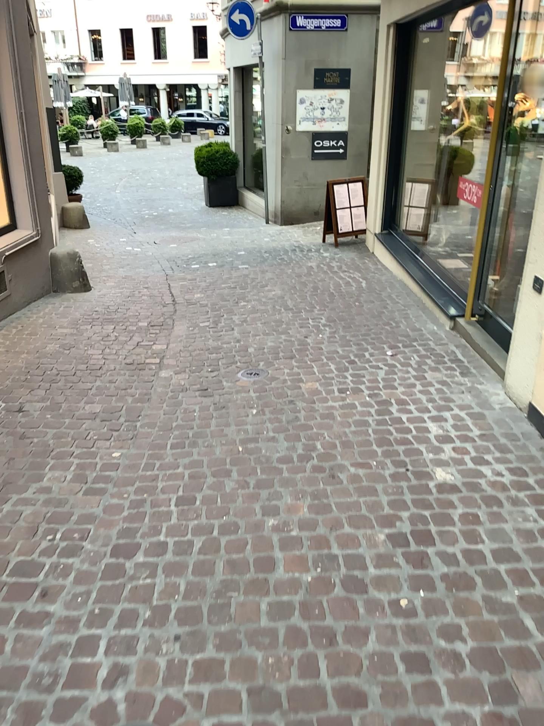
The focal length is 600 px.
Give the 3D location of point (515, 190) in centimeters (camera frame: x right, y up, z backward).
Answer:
(161, 108, -397)

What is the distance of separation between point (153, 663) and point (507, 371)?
2.61 m

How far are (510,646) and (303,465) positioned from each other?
1.24 metres

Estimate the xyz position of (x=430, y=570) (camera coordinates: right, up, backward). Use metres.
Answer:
(0.56, -0.76, -2.13)

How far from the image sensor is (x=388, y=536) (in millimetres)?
2316

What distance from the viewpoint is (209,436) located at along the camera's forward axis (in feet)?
10.3

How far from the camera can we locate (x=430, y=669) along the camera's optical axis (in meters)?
1.75

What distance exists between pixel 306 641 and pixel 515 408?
6.71 ft

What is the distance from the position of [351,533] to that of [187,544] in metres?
0.63

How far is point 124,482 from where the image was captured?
273cm

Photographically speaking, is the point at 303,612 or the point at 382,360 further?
the point at 382,360

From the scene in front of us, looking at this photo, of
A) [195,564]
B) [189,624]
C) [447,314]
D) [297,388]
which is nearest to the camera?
[189,624]

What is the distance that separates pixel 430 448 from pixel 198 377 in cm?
162

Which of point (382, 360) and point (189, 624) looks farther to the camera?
point (382, 360)

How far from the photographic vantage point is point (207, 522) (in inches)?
96.2

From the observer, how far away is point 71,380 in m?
3.87

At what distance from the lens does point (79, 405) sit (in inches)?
138

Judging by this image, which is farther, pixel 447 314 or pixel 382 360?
pixel 447 314

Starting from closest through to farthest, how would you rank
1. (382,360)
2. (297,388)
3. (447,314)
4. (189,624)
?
(189,624) < (297,388) < (382,360) < (447,314)

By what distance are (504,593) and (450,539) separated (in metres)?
0.31

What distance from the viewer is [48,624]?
6.36 feet

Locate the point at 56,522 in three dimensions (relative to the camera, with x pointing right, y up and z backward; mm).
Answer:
(-868, -675, -2445)

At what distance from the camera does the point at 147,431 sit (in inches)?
127
